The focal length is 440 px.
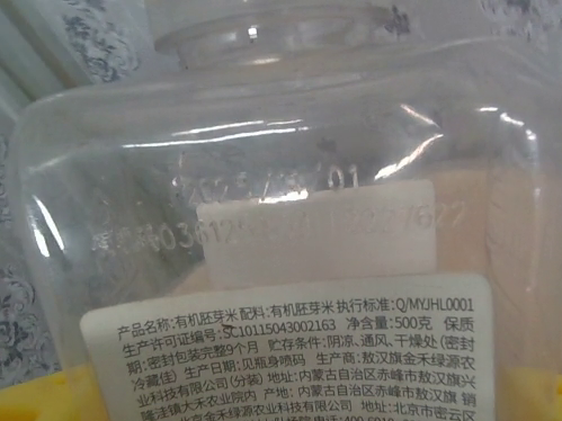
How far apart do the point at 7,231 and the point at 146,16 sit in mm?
140

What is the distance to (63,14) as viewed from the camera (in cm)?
24.7

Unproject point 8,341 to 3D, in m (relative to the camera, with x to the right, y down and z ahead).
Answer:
(-0.149, 0.072, 0.248)

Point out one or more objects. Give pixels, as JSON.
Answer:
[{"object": "clear bottle", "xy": [285, 235]}]

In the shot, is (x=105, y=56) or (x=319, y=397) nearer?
(x=319, y=397)

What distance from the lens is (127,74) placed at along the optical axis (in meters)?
0.267

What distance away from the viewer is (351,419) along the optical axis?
64 millimetres

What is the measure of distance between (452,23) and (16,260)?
0.261 metres

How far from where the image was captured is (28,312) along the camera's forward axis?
260 millimetres

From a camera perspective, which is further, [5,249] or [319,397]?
[5,249]

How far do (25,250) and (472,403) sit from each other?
265 mm

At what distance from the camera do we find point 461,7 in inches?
7.60

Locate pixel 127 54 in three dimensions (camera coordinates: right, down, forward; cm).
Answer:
(-8.6, -8.8, 25.7)

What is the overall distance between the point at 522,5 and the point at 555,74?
41mm

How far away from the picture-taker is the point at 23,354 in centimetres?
25.5

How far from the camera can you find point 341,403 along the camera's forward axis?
6.4 centimetres

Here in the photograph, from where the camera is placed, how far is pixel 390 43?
0.212 meters
